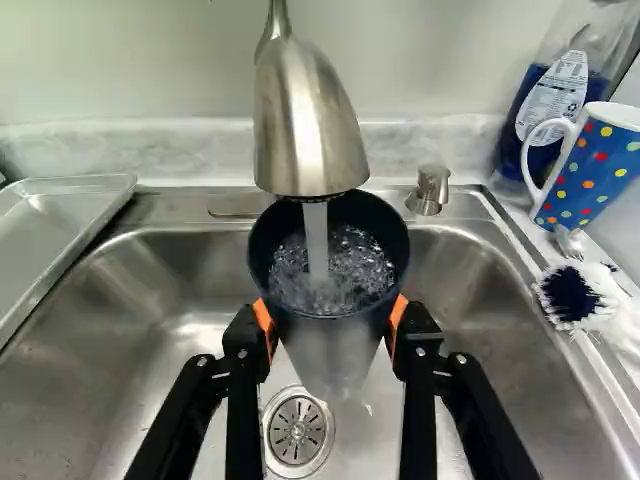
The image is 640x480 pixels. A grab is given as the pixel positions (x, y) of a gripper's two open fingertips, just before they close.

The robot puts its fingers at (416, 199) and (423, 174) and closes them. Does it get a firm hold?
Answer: Yes

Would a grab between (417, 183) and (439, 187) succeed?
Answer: No

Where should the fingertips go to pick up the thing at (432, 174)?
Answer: [[402, 188], [455, 188]]

